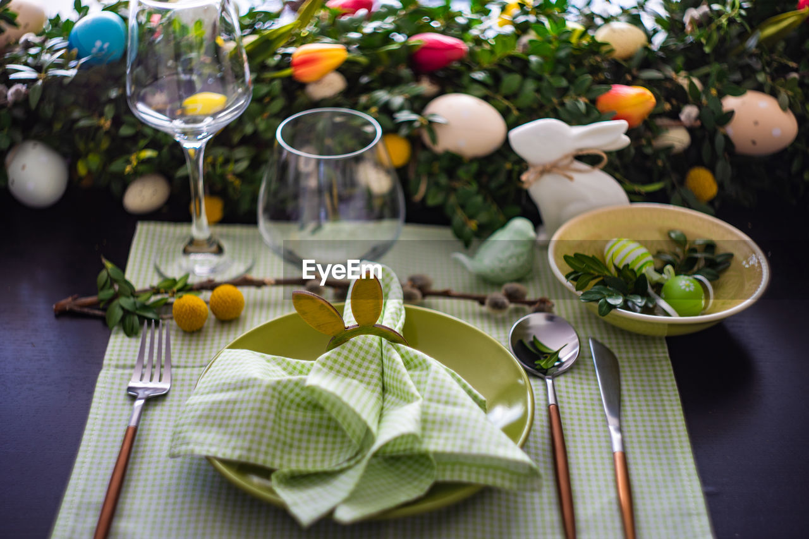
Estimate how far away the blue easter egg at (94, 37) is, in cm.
70.4
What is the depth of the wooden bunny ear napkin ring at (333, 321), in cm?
46.5
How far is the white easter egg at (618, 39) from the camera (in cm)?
75.9
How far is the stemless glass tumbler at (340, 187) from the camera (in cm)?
64.6
